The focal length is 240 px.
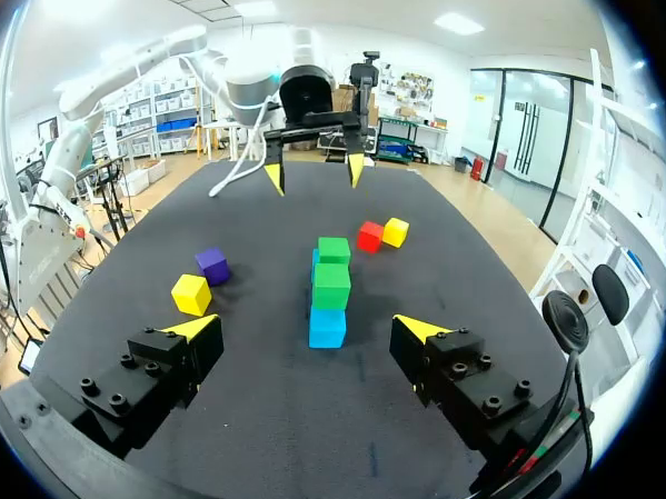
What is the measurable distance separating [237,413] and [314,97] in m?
0.353

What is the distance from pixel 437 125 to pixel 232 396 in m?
4.974

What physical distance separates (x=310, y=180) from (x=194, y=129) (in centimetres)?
426.5

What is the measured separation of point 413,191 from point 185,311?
1.773ft

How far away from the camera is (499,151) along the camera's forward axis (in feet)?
10.687

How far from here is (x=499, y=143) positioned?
126.12 inches

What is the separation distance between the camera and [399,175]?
2.157 ft

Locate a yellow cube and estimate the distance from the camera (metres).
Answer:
[396, 231], 0.343 metres

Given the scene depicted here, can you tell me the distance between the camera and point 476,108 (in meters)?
3.401

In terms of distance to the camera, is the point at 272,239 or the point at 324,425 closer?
the point at 324,425

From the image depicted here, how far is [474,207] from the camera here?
255.7cm

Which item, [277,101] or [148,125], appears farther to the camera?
[148,125]

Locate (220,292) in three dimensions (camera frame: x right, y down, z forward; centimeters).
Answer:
(-12.5, 5.1, 24.1)

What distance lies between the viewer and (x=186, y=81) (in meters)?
2.767

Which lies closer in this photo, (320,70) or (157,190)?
(320,70)

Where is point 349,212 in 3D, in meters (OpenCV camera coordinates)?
(0.031, -0.067, 0.427)

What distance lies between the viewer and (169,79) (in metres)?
2.661

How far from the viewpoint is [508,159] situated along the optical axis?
3.067m
